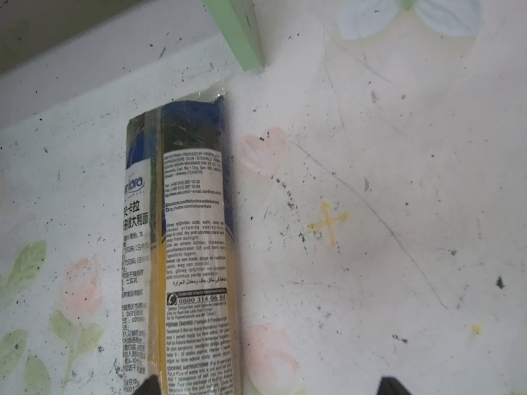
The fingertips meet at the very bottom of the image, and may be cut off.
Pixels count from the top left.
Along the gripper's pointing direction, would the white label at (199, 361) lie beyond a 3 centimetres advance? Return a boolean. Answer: True
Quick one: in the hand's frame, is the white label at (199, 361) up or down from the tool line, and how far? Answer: Down by 5.1 centimetres
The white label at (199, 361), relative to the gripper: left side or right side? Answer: left
